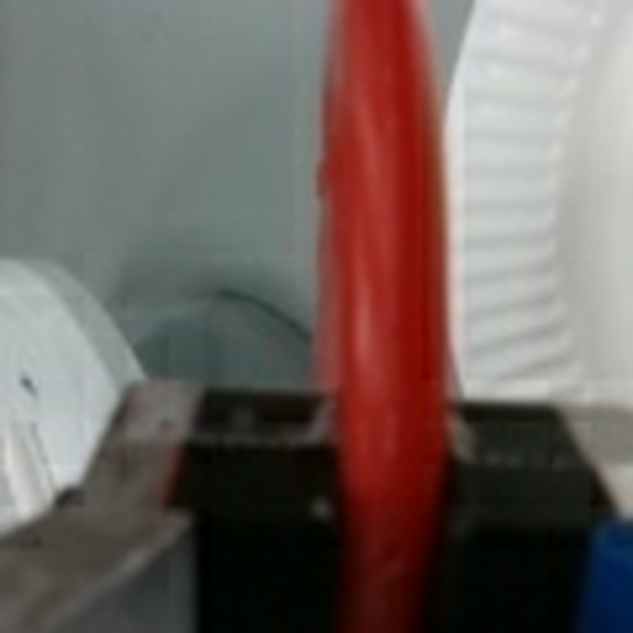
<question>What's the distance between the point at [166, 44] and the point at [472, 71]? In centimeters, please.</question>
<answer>roughly 19.1 cm</answer>
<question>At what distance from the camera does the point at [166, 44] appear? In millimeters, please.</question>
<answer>Approximately 343 mm.</answer>
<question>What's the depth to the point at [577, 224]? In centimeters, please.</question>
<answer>19.0 cm.</answer>
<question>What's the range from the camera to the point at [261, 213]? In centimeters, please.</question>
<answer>Approximately 30.0 cm.</answer>
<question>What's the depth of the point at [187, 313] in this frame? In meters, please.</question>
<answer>0.316 m, roughly.</answer>
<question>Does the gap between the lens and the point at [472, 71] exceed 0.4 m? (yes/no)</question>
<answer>no</answer>
